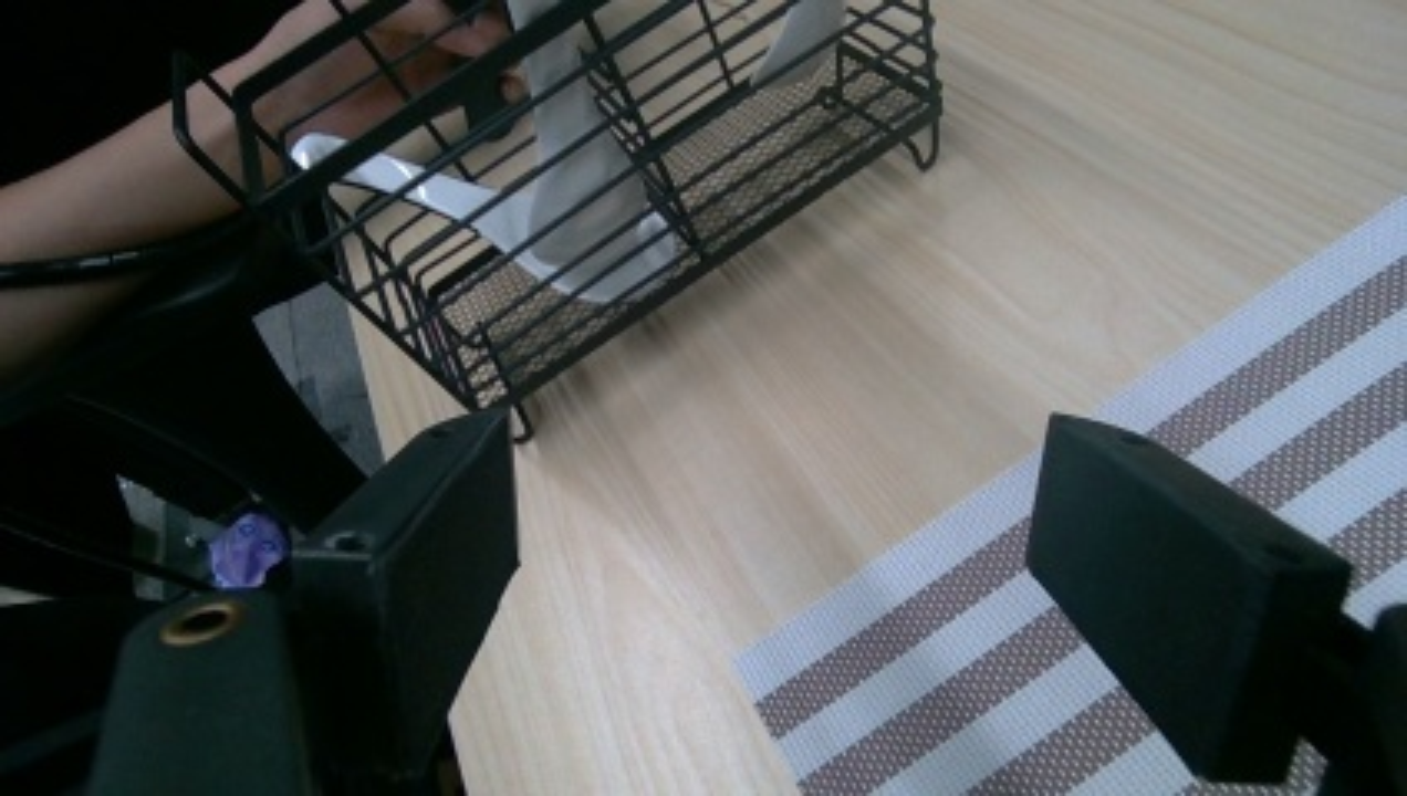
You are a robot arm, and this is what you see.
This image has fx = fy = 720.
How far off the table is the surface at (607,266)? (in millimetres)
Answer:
Approximately 52 mm.
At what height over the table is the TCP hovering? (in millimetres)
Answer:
Approximately 110 mm.
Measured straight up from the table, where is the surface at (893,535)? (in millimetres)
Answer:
Approximately 0 mm.
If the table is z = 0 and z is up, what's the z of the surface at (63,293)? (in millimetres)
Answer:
Approximately 66 mm.
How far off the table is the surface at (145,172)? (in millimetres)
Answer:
Approximately 83 mm.
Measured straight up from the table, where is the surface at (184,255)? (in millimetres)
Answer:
Approximately 46 mm.
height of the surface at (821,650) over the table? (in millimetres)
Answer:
Approximately 0 mm.
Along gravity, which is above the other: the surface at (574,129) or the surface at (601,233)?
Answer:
The surface at (574,129).
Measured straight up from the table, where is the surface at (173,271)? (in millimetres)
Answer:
Approximately 42 mm.
